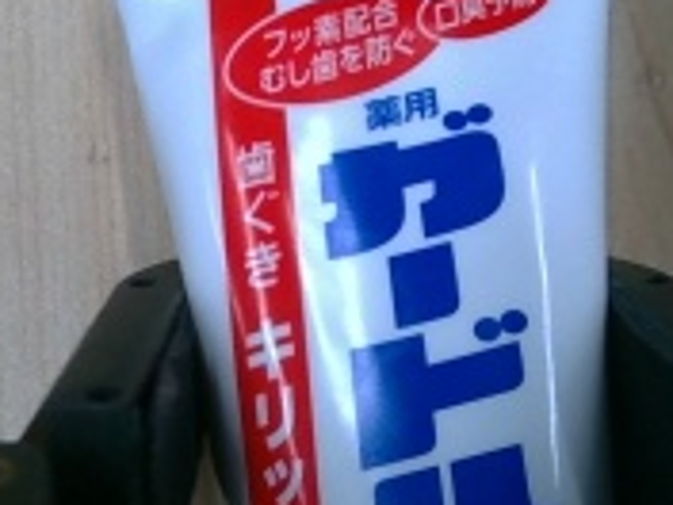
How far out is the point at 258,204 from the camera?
74 mm

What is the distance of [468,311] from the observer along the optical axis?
0.075 meters

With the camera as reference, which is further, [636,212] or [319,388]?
[636,212]

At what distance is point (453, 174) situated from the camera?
7.4cm

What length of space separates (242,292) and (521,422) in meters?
0.028

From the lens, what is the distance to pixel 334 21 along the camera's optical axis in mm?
73

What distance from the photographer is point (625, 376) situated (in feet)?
0.261

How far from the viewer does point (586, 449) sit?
78mm

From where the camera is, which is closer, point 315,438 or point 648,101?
point 315,438

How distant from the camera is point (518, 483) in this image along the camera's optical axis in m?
0.075

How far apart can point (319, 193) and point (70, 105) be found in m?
0.052

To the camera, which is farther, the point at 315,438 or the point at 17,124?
the point at 17,124

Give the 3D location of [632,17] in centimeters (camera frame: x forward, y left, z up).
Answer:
(11.5, -4.1, 3.2)

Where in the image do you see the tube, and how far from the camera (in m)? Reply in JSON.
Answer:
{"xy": [414, 277], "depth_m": 0.074}

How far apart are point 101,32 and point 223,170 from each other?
0.048 meters

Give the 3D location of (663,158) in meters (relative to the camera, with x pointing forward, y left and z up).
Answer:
(0.114, -0.044, 0.013)

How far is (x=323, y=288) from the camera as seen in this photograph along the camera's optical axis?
0.074m
